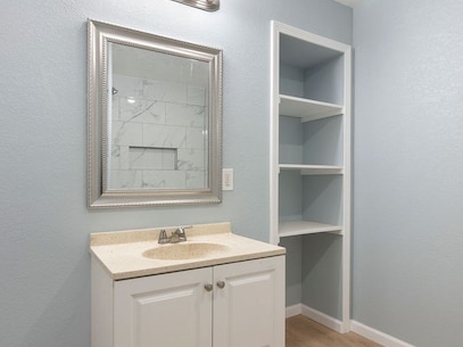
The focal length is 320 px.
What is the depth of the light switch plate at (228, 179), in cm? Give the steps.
Edge pixels: (227, 168), (227, 191)
Physical size ~ 13.4 cm
Size in pixels = 191 - 168 = 23 px
Depth = focal length * physical size / size in pixels = 320 * 13.4 / 23 = 186.4 cm
